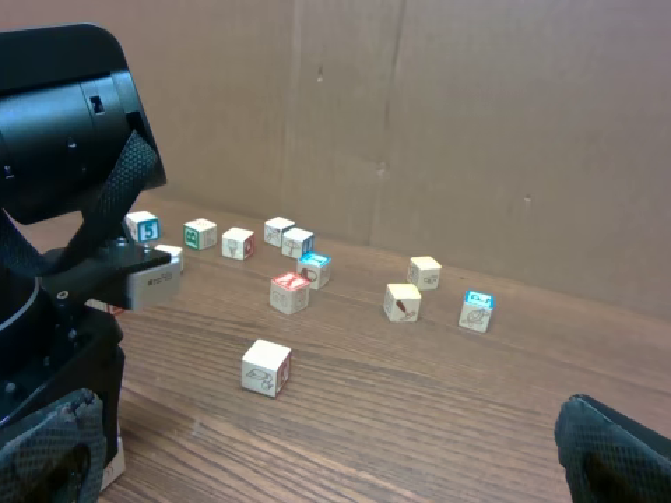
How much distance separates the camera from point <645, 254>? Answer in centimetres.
roughly 53.9 centimetres
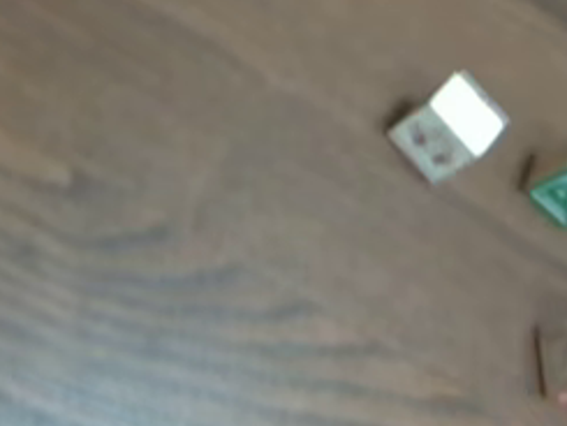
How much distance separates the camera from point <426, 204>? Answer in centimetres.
roughly 34.7 centimetres
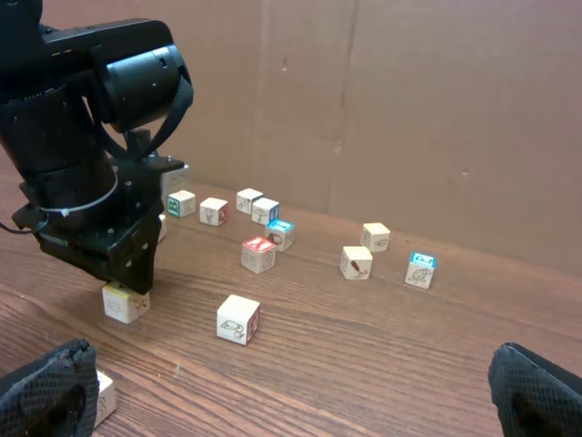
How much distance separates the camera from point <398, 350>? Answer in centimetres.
roughly 37.4 centimetres
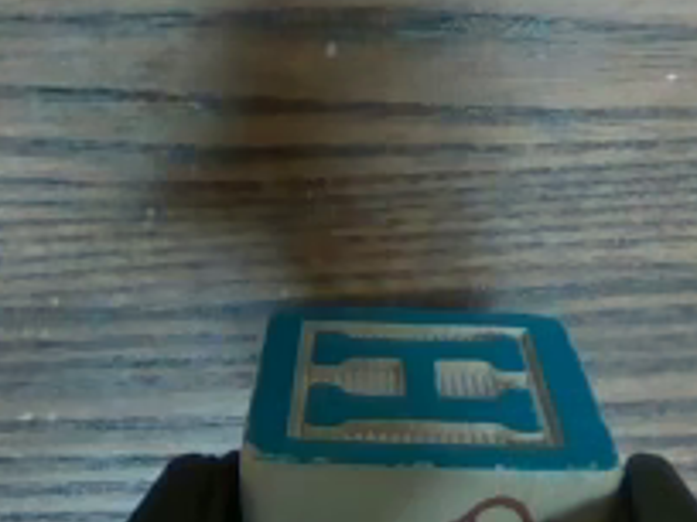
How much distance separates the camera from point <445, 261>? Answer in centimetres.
roughly 13.6 centimetres
